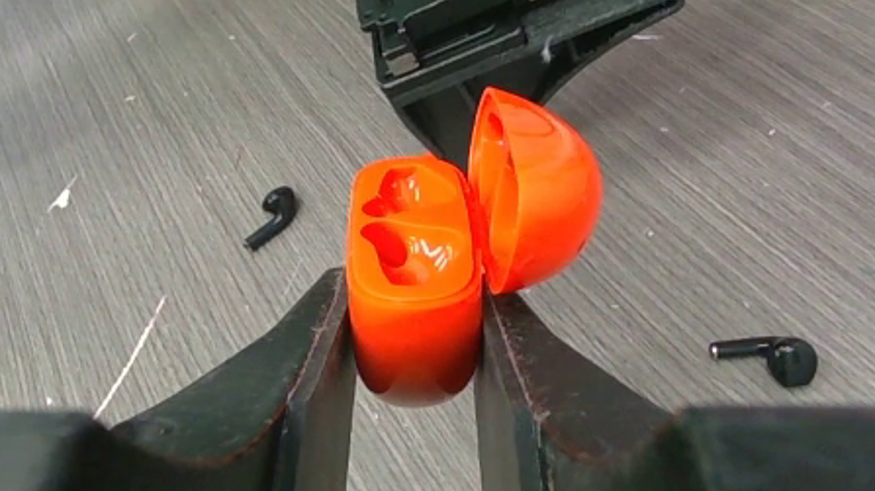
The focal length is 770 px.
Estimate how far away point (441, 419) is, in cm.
26.9
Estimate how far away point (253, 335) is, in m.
0.31
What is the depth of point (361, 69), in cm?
39.3
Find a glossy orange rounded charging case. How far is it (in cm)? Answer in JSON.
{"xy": [408, 267], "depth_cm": 11.6}
